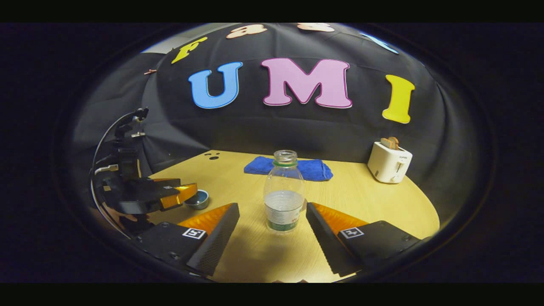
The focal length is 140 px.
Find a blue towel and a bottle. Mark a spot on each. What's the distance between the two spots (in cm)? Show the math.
Blue towel: pixel (314, 170), depth ≈ 54.0 cm
Bottle: pixel (284, 185), depth ≈ 18.8 cm
Gap in the image plane ≈ 15.9 cm
Depth gap = 54.0 - 18.8 = 35.2 cm
Straight-line distance = √(gap in the image plane² + depth gap²) = √(15.9² + 35.2²) = 38.6 cm
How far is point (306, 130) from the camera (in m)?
0.600
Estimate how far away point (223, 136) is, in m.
0.746
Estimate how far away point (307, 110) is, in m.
0.548
